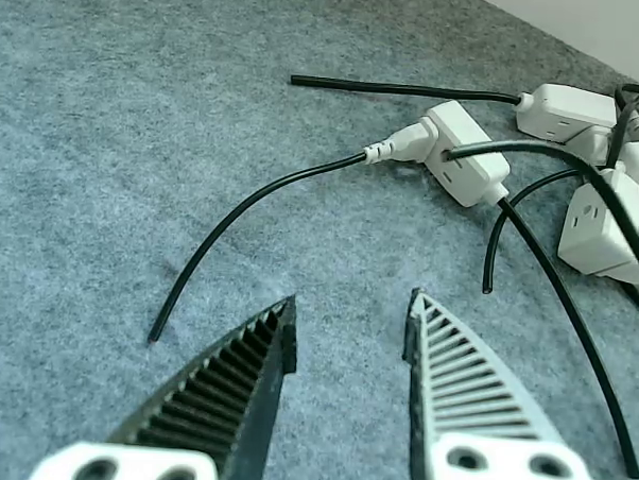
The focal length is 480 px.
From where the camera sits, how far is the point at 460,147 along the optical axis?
0.724ft

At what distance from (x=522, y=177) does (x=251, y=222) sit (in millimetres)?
157

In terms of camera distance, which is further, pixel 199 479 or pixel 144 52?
pixel 144 52

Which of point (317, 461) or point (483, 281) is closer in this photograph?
point (317, 461)

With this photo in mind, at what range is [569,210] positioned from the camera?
24.9 centimetres

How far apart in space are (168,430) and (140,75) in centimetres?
20.9

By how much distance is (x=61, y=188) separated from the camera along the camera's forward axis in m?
0.204

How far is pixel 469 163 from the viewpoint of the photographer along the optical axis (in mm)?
226

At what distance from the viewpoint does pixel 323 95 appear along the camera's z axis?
268mm

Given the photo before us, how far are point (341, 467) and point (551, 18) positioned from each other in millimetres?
329

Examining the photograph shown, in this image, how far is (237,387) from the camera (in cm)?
9.8

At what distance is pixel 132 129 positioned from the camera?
0.228 m

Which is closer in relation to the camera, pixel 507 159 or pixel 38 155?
pixel 38 155

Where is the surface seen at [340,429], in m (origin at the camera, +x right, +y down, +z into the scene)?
(0.008, 0.070, 0.176)

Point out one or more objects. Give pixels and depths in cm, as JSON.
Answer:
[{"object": "socket block", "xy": [593, 223], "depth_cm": 22.5}, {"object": "white plug", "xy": [413, 142], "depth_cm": 23.4}]

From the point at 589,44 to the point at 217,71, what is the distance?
0.861ft

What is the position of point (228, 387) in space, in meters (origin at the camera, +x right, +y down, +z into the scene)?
(-0.018, 0.030, 0.097)

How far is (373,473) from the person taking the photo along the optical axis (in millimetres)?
171
